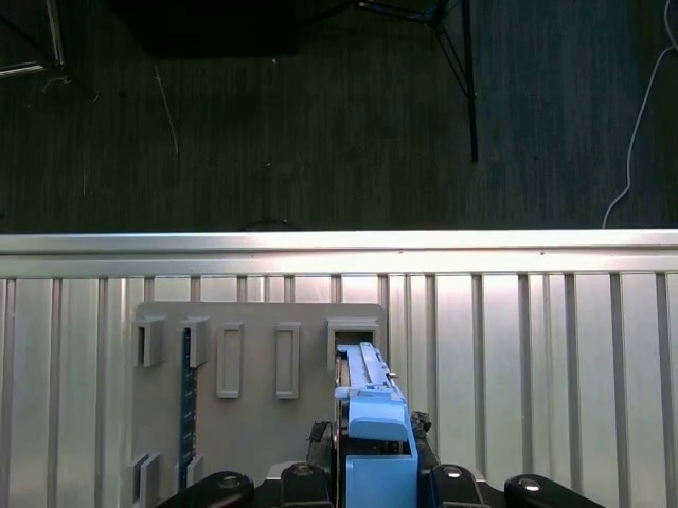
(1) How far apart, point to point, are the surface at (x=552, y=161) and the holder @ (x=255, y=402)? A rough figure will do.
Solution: 111 centimetres
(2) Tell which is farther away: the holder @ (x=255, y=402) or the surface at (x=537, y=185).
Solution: The surface at (x=537, y=185) lies farther out.
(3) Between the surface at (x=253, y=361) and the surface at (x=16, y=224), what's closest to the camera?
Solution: The closer one is the surface at (x=253, y=361).
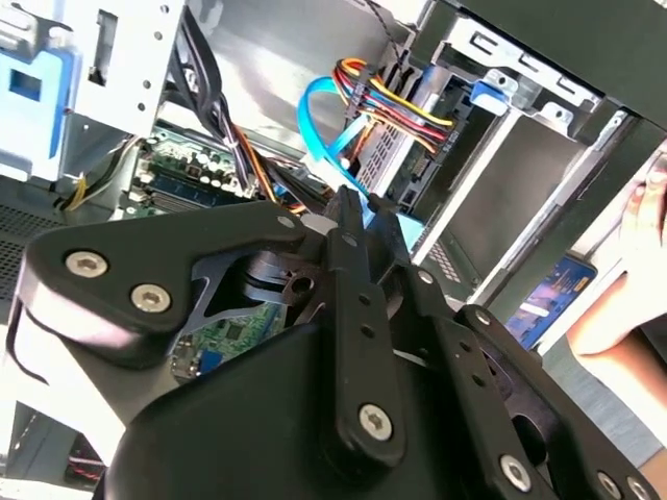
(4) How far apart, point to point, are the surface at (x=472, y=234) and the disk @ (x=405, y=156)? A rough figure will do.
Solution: 12 centimetres
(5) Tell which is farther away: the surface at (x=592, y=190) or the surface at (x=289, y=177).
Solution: The surface at (x=289, y=177) lies farther out.
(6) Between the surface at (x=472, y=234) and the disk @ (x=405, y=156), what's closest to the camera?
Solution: The closer one is the disk @ (x=405, y=156).
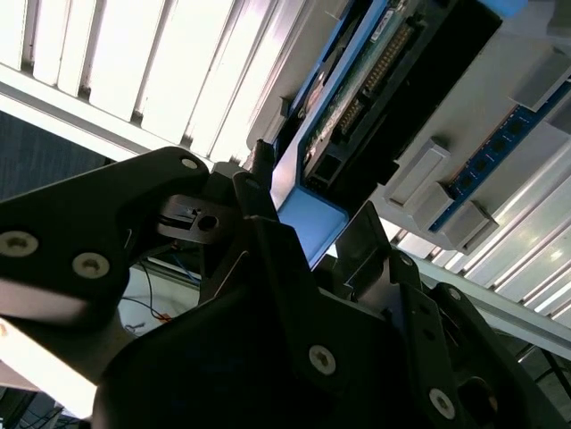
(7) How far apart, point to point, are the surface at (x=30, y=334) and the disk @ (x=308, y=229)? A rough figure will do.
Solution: 9 centimetres
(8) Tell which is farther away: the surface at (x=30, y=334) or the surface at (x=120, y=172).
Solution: The surface at (x=120, y=172) lies farther out.
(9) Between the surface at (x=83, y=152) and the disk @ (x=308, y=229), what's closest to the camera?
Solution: The closer one is the disk @ (x=308, y=229).
